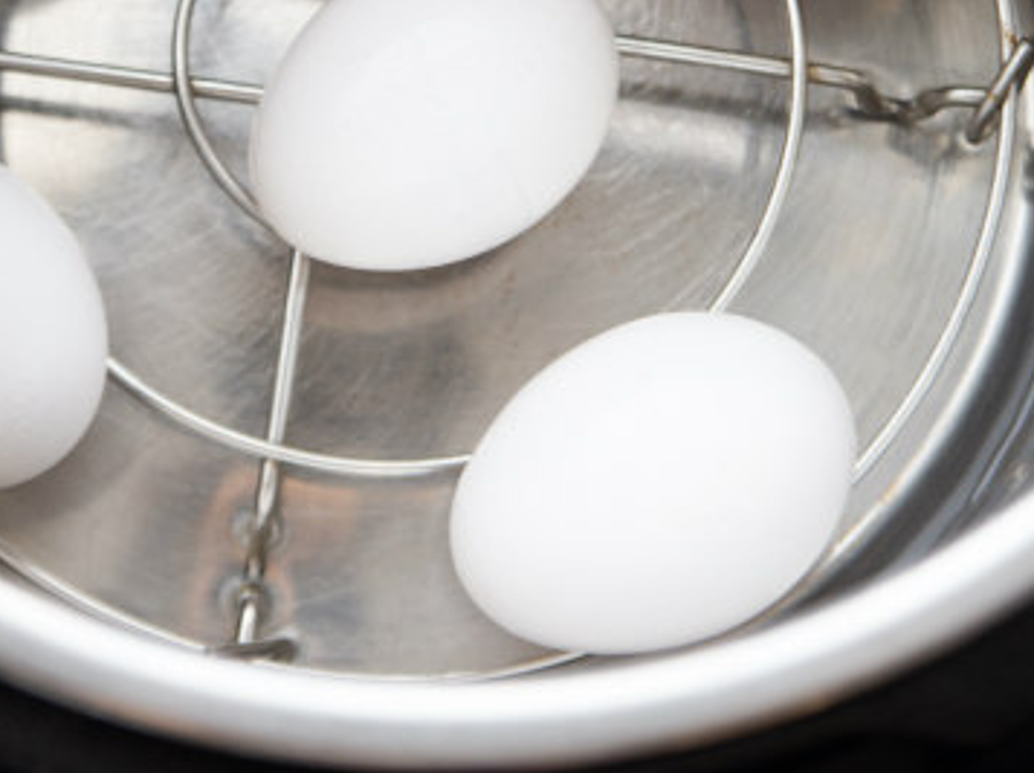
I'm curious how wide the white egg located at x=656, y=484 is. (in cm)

4.2 cm

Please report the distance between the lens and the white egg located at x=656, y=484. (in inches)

19.5 in

